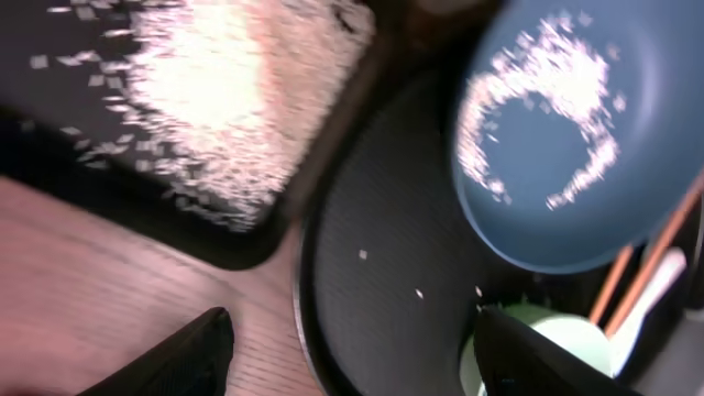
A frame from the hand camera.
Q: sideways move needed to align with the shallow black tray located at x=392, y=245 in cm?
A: 2.8 centimeters to the right
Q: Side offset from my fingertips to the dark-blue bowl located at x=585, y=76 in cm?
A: 16.4 centimeters to the right
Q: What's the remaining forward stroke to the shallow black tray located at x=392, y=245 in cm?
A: 14.6 centimeters
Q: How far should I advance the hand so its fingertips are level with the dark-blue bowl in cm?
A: 19.2 centimeters
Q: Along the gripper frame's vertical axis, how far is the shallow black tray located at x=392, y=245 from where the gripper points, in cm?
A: 7.2 centimeters down
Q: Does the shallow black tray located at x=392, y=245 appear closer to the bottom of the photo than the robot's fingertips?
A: no
